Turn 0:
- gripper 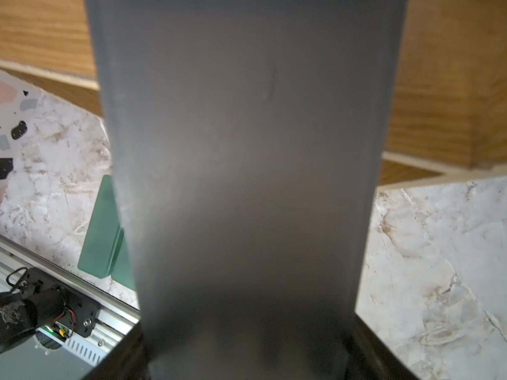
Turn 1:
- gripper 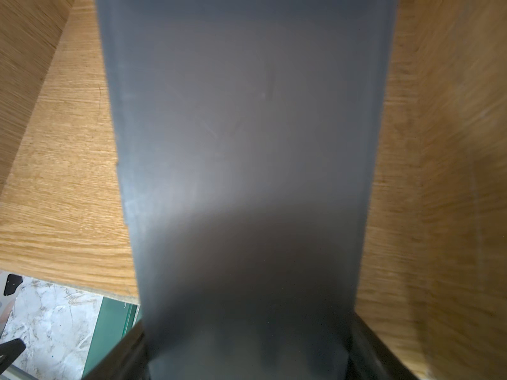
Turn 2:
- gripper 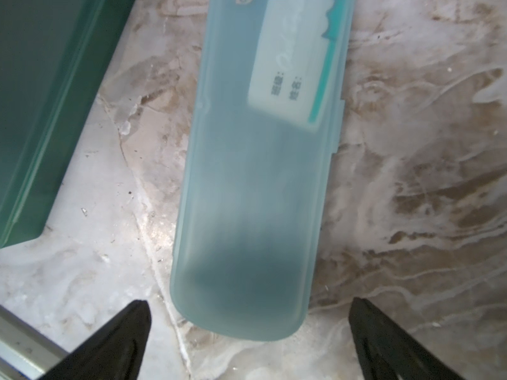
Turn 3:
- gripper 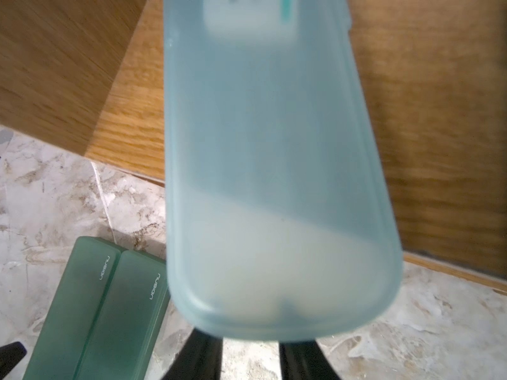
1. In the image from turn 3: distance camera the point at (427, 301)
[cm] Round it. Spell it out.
Twenty-one centimetres
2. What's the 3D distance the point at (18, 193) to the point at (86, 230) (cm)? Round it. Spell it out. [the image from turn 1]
Eight centimetres
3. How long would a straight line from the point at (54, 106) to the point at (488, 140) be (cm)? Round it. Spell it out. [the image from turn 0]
Seventy-four centimetres
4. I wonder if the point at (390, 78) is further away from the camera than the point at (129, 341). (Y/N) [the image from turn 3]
N
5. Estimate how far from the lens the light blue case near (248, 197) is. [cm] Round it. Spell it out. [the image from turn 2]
Eleven centimetres
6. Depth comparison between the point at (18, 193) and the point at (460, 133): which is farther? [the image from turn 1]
The point at (18, 193)
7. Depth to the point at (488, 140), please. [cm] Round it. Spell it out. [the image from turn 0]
Nine centimetres
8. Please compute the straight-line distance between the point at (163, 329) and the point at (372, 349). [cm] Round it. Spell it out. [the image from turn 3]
Twenty-three centimetres
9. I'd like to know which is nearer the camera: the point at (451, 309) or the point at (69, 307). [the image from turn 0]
The point at (451, 309)
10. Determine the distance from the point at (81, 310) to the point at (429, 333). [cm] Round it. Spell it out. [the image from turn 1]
Sixty-four centimetres
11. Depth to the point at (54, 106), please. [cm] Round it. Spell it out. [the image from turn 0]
Fifty-one centimetres
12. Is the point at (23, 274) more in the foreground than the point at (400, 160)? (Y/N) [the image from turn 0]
N
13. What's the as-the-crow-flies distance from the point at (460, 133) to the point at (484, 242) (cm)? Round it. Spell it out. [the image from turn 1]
Four centimetres
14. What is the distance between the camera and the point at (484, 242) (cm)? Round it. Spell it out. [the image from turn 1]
Eight centimetres
